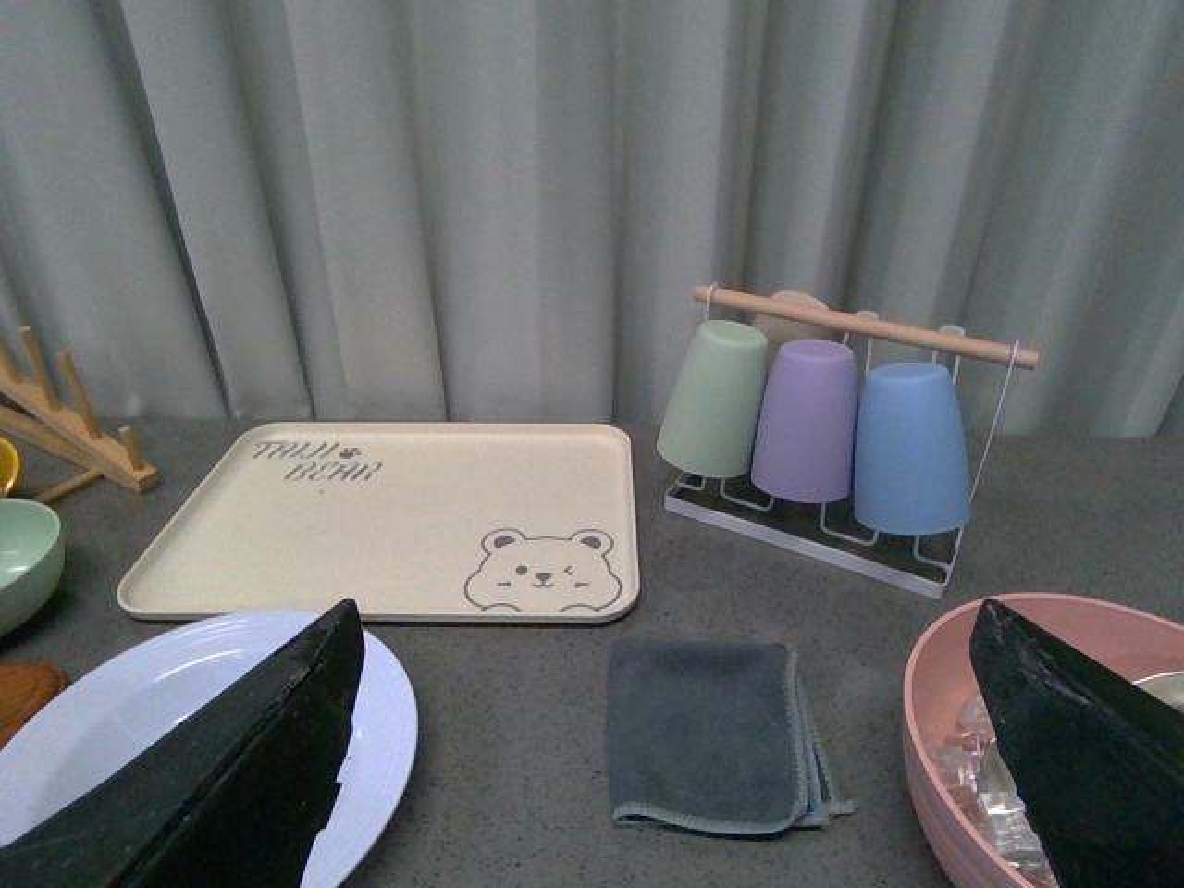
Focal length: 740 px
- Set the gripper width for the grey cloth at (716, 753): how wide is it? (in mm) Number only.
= 124
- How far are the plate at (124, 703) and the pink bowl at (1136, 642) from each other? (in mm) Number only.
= 566
